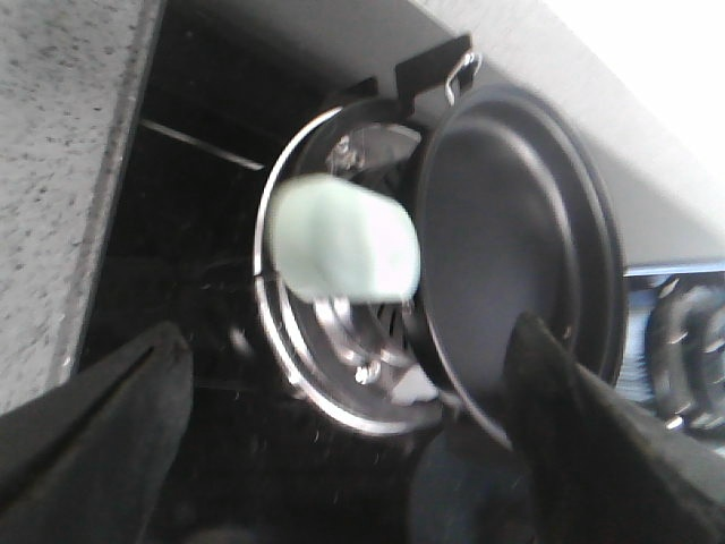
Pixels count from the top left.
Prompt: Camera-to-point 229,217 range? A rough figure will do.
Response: About 25 cm.

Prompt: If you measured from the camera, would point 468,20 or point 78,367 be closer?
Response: Point 78,367.

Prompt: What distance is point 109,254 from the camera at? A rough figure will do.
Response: About 21 cm.

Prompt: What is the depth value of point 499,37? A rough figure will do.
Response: About 42 cm.

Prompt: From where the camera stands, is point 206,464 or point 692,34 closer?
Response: Point 206,464.

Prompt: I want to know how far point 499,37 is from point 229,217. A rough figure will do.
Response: About 28 cm.

